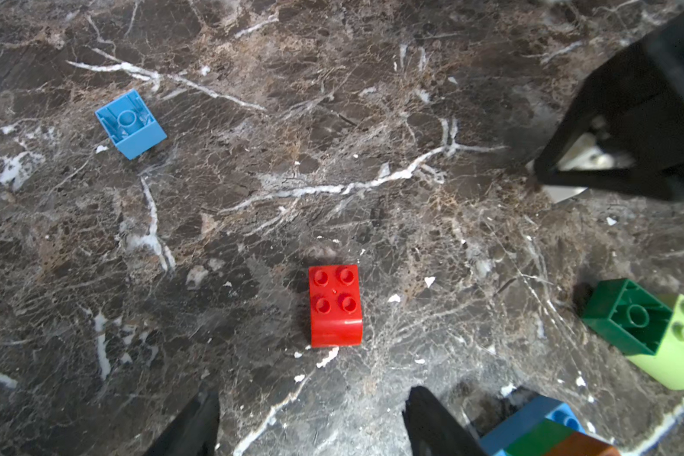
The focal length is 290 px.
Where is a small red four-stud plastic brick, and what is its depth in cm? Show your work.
Location: (334, 304)
Opposite edges: (310, 307), (361, 305)
Size in the image = sqrt((361 - 310)^2 + (307 - 305)^2) = 51 px
Actual size ≈ 3.1 cm
Distance from the camera = focal length * actual size / size in the image = 290 * 3.1 / 51 = 17.6 cm
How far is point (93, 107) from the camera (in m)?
0.232
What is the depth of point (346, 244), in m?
0.211
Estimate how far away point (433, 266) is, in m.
0.208
